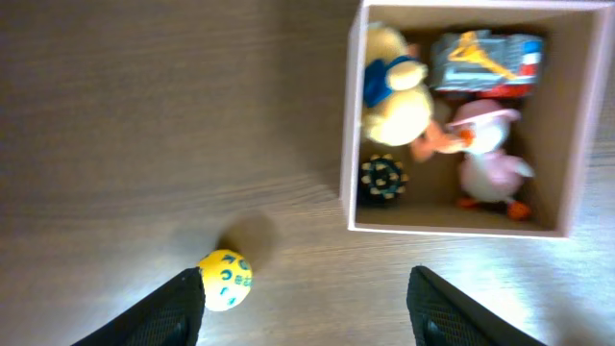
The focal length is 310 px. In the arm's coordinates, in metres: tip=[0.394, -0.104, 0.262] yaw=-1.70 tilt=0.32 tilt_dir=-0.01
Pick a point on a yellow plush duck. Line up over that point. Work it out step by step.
Yellow plush duck: pixel (398, 104)
Spot straight below the gripper: (316, 170)
Error right in the picture ≈ 0.074 m
Error up in the picture ≈ 0.071 m
Picture right, in the arm's axes = (cos(yaw), sin(yaw)) = (cos(-1.70), sin(-1.70)) = (-0.129, -0.992)
Picture up, in the arm's axes = (-sin(yaw), cos(yaw)) = (0.992, -0.129)
Move = error right × picture right + error up × picture up = 0.074 × (-0.129, -0.992) + 0.071 × (0.992, -0.129) = (0.061, -0.083) m
Target = tip + move = (0.394, -0.104) + (0.061, -0.083) = (0.455, -0.187) m
Distance to move = √(0.061² + (-0.083)²) = 0.103 m
Lined up already (within 0.02 m)? 0.103 ≥ 0.02, so no
